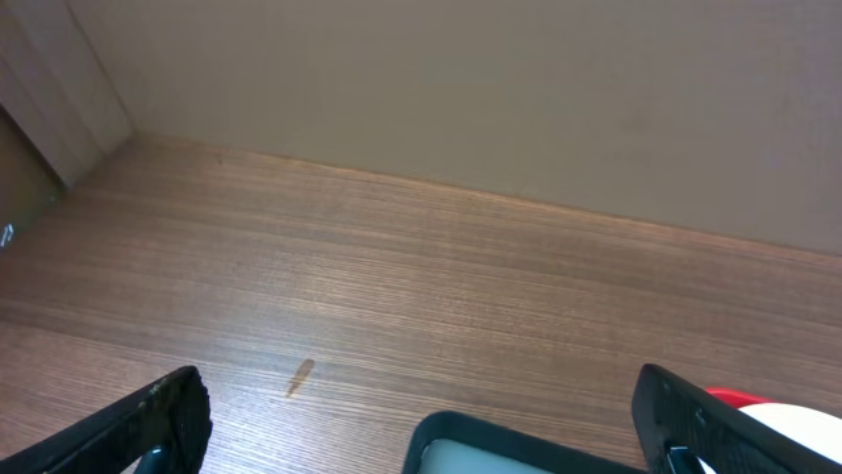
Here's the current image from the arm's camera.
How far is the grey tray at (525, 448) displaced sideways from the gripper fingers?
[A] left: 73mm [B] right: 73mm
[B] right: 73mm
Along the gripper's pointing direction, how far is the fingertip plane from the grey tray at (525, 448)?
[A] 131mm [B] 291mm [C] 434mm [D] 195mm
[A] 131mm
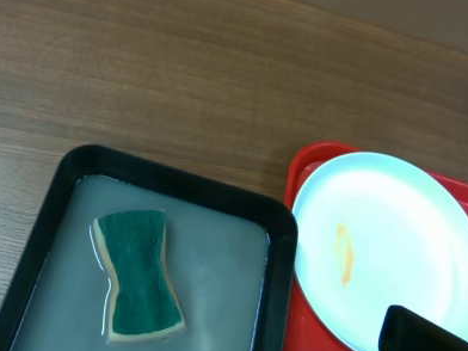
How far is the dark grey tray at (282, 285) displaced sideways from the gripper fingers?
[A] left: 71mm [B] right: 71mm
[B] right: 71mm
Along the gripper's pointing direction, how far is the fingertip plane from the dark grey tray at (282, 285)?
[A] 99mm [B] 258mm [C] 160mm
[C] 160mm
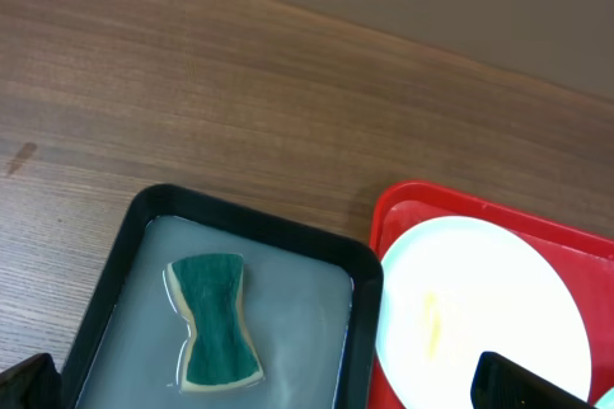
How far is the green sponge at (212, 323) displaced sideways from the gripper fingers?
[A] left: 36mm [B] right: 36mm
[A] left: 36mm
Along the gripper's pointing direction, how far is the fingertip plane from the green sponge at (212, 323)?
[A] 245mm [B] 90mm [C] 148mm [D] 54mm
[C] 148mm
